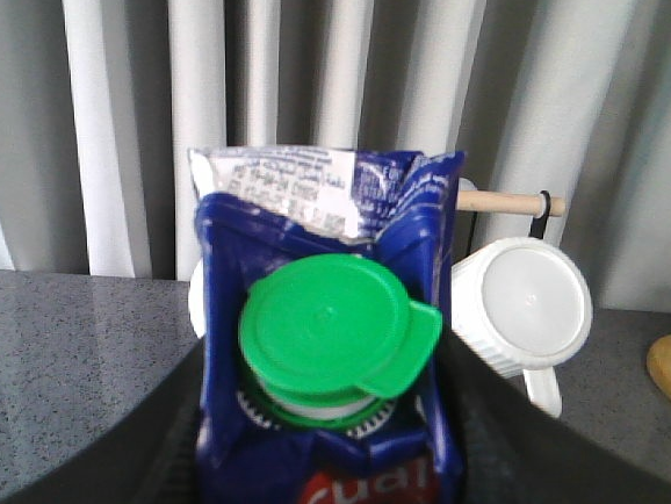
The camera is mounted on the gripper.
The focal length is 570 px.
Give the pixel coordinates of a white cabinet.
I can't tell, because I don't see any white cabinet.

